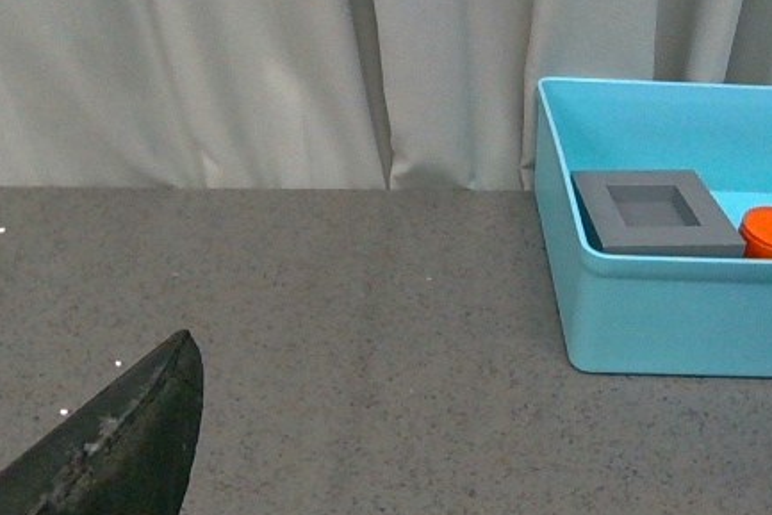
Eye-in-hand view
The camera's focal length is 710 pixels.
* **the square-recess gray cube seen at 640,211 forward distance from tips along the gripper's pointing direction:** 0.335 m.
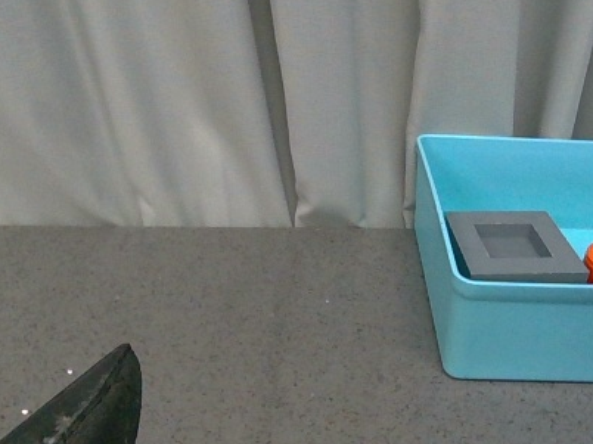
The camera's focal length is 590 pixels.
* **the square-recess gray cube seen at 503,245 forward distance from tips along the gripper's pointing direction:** 0.335 m.
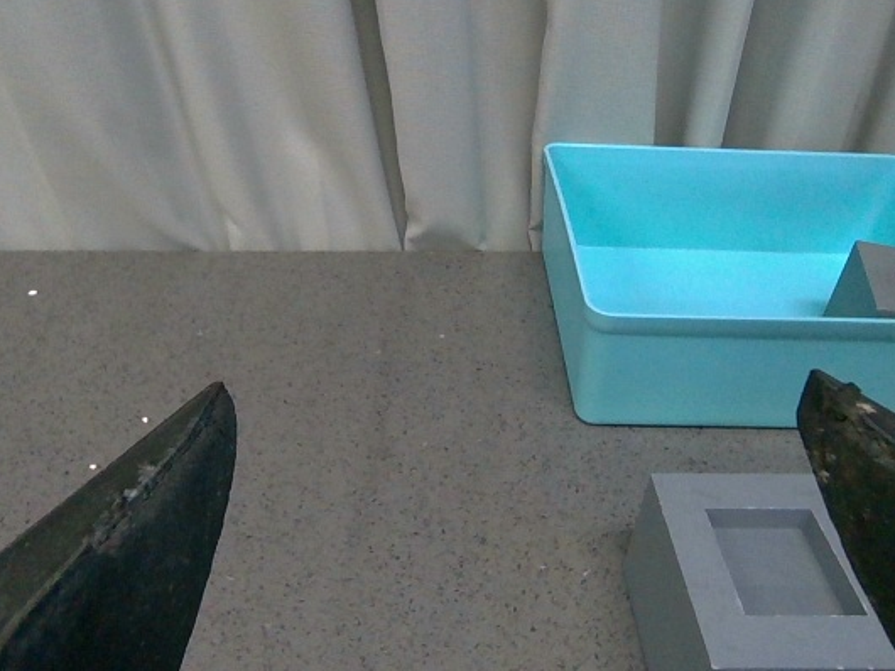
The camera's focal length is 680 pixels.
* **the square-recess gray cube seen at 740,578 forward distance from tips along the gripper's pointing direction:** 0.106 m.
